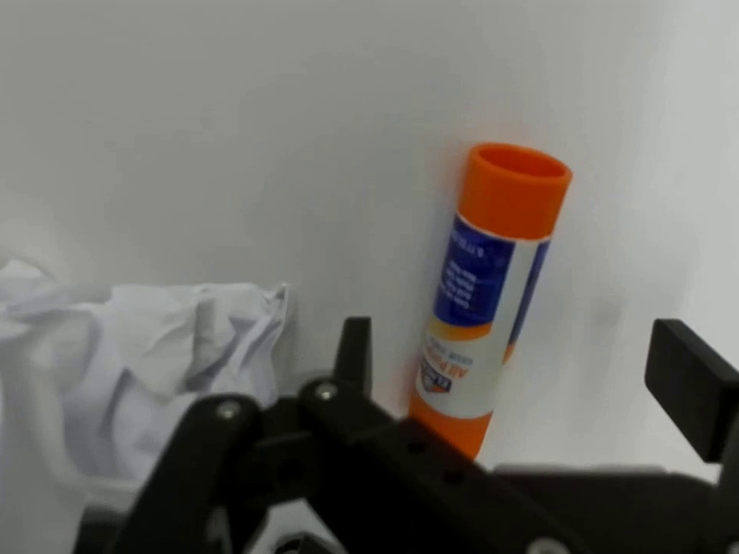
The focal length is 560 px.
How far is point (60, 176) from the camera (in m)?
0.145
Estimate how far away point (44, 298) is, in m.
0.151
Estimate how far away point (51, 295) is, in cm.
15.5
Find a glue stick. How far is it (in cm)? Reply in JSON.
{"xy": [488, 300], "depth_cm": 14.4}
